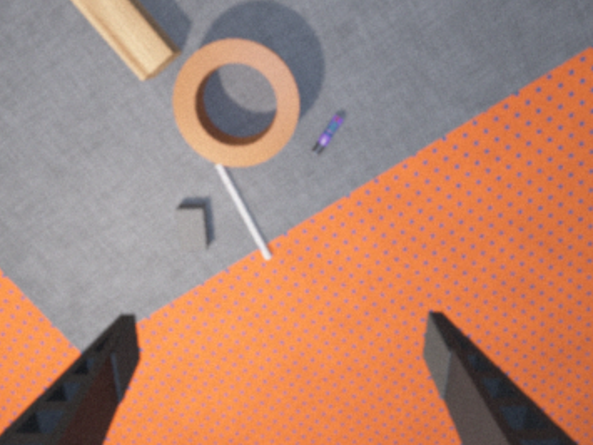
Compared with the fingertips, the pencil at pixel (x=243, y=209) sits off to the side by 4 cm to the left.
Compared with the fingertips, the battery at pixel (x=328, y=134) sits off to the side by 5 cm to the right.
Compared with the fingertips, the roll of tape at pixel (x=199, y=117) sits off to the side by 8 cm to the left.
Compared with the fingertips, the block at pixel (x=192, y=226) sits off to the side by 9 cm to the left.
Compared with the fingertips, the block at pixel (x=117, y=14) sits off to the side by 14 cm to the left.
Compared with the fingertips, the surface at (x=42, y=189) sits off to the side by 26 cm to the left.
